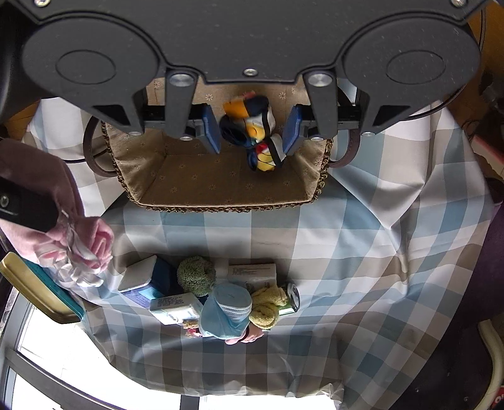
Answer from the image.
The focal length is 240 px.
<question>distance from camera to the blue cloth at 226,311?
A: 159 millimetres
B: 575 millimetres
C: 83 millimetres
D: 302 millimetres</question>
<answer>D: 302 millimetres</answer>
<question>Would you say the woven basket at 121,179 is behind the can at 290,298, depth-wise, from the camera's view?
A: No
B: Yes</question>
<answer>A: No</answer>
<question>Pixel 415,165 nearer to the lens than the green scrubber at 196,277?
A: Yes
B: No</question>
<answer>A: Yes</answer>
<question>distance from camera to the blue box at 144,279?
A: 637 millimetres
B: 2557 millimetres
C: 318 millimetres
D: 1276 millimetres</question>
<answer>C: 318 millimetres</answer>
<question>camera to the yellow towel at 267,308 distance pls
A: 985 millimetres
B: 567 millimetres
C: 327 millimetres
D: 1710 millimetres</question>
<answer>C: 327 millimetres</answer>
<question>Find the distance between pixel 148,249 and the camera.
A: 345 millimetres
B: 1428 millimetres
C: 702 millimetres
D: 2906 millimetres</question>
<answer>A: 345 millimetres</answer>
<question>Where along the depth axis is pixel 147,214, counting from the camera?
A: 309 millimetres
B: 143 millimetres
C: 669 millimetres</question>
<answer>A: 309 millimetres</answer>
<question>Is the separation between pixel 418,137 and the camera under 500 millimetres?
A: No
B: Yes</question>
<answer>B: Yes</answer>
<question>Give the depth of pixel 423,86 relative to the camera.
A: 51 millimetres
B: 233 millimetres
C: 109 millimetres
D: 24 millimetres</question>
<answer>A: 51 millimetres</answer>
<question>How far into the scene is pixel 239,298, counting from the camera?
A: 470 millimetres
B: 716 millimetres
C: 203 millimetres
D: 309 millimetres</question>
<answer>D: 309 millimetres</answer>
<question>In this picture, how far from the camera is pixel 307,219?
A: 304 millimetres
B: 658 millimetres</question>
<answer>A: 304 millimetres</answer>
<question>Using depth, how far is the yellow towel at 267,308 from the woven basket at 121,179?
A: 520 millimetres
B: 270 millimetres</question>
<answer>B: 270 millimetres</answer>
